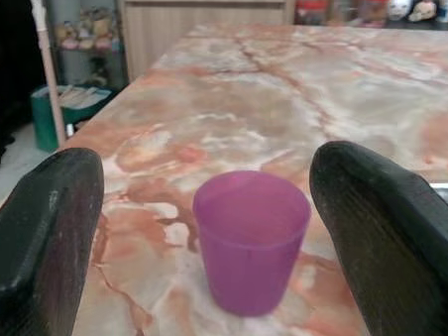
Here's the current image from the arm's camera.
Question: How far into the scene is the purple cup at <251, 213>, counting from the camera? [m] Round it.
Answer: 0.27 meters

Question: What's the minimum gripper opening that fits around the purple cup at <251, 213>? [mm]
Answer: 64 millimeters

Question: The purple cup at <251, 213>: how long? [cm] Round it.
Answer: 10 centimeters

